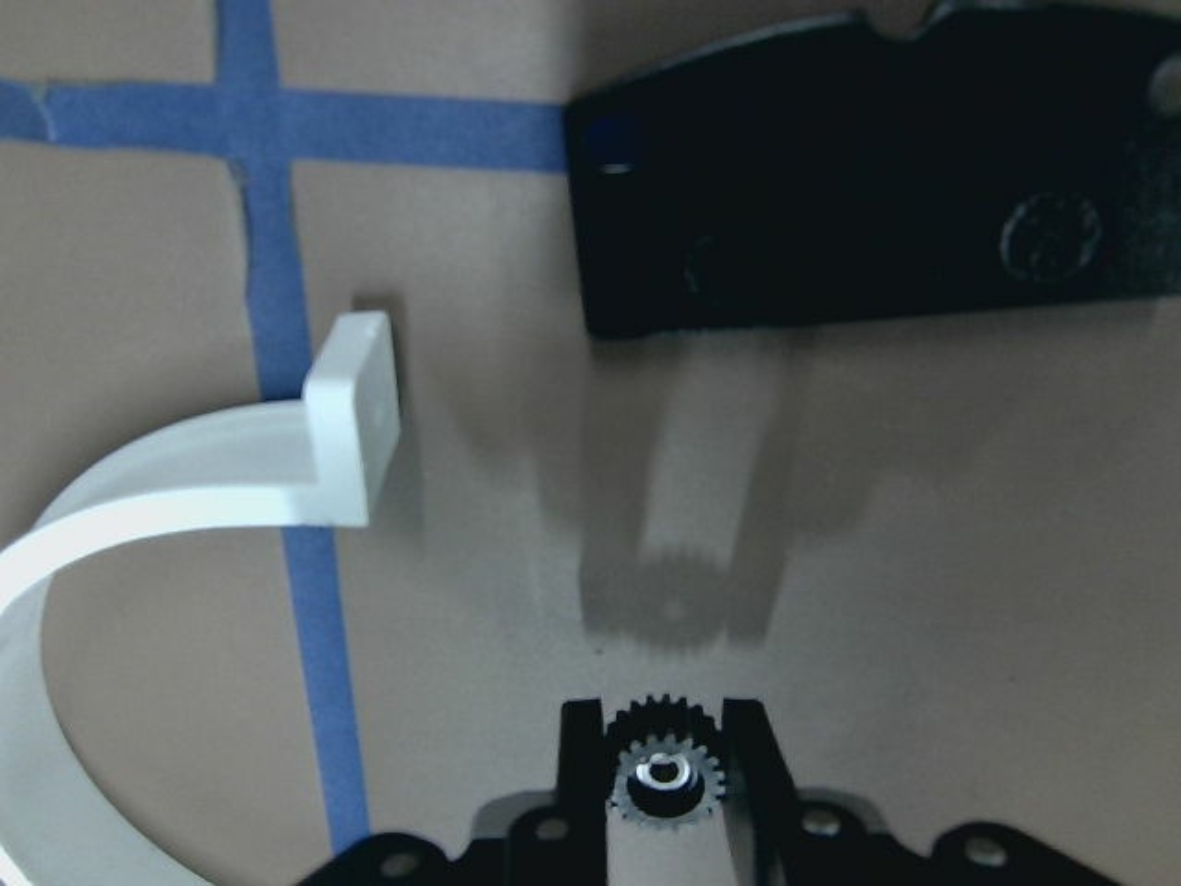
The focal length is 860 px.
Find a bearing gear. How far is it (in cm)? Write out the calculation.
Location: (661, 742)
Edges: (664, 696), (668, 827)
Size in the image = sqrt((668 - 664)^2 + (827 - 696)^2) = 131 px
True size ≈ 2.3 cm
Depth = focal length * true size / size in the image = 860 * 2.3 / 131 = 15.1 cm
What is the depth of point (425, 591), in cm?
16.8
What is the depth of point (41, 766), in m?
0.19
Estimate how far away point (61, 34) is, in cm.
12.3
